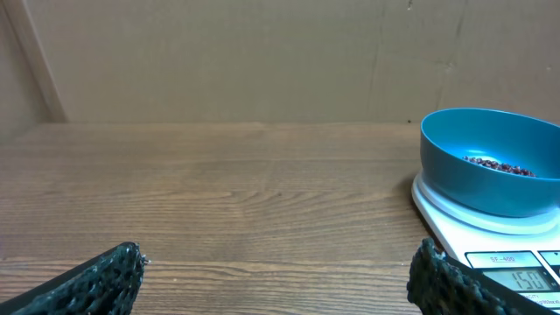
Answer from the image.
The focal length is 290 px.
How much does the wrist need to advance for the fingertips to be even with the blue bowl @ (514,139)?
a. 274 millimeters b. 422 millimeters
Answer: a
How far should I advance the hand so its fingertips are level with the display @ (526,280)?
a. 113 millimeters b. 171 millimeters c. 259 millimeters d. 393 millimeters
Answer: a
How long is a straight line from the fingertips to the white scale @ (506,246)?
a. 201 millimeters b. 305 millimeters
Answer: b
Does the blue bowl sit on the left-hand side of the gripper in this picture?
a. No b. Yes
Answer: a
How far should you strafe to line up with the display @ (526,280)?
a. 226 millimeters to the left b. 226 millimeters to the right
Answer: b
